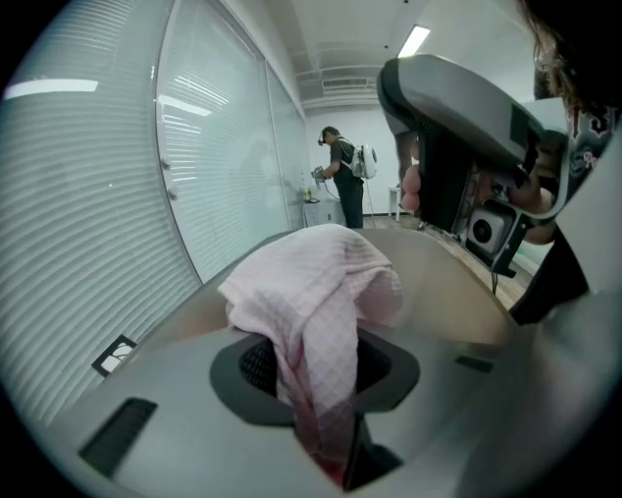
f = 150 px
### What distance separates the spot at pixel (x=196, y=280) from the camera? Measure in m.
Maybe 0.461 metres.

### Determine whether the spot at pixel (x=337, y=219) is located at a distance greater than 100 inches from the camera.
No.

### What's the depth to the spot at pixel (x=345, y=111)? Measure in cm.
269.4 centimetres or so.

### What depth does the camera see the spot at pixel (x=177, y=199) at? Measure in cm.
Depth: 36.7 centimetres.

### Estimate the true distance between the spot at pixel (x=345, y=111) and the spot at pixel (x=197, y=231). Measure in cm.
Straight line: 410.7 centimetres.

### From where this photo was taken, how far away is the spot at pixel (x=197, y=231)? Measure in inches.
I'd estimate 18.6 inches.

